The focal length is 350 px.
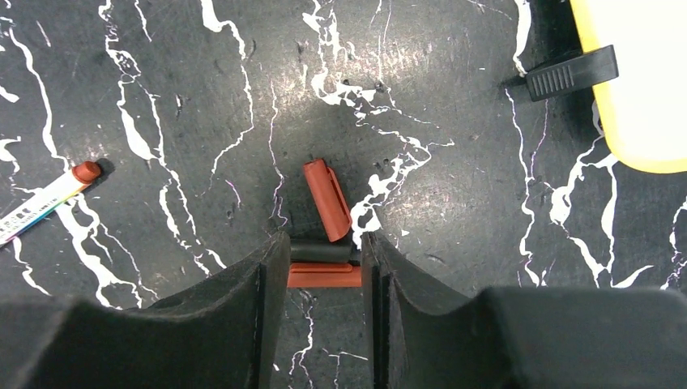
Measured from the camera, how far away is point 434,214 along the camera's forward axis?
0.188m

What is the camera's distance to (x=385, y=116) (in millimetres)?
175

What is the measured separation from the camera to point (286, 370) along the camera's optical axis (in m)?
0.212

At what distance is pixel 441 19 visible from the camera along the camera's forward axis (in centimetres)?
16.5

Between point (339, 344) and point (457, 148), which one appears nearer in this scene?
point (457, 148)

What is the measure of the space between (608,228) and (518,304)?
204mm

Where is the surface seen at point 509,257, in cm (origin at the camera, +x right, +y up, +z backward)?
(9.3, -3.3, -19.5)

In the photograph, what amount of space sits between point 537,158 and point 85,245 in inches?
9.72

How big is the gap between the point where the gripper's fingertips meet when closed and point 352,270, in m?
0.044

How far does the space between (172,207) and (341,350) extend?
126mm

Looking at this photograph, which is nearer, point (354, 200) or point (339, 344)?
point (354, 200)

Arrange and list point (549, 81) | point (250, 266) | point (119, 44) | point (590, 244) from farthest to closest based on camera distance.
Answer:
1. point (590, 244)
2. point (119, 44)
3. point (549, 81)
4. point (250, 266)

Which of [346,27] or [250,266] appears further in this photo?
[346,27]

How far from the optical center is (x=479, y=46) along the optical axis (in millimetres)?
168

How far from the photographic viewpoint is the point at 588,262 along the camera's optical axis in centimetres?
19.6

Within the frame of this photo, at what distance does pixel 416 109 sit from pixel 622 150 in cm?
9.2

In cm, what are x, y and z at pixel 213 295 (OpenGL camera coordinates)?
(-3.0, -2.2, -7.9)

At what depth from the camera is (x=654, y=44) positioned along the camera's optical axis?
0.132m

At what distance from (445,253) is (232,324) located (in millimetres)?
147

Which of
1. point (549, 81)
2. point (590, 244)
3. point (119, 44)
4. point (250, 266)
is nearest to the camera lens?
point (250, 266)

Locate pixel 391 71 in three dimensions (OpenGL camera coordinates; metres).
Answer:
(0.023, 0.061, -0.170)

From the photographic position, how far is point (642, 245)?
0.637 ft

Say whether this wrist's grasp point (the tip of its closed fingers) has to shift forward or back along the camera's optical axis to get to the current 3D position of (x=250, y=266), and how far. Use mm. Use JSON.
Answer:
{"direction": "back", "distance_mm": 48}

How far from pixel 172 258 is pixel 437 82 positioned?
0.551 ft

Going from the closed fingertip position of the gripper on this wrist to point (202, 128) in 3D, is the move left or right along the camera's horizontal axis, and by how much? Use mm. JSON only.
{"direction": "left", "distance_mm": 63}

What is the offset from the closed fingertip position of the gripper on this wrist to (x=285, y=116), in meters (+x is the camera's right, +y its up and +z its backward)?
(-0.021, 0.058, -0.026)

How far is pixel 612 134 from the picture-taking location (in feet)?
0.500
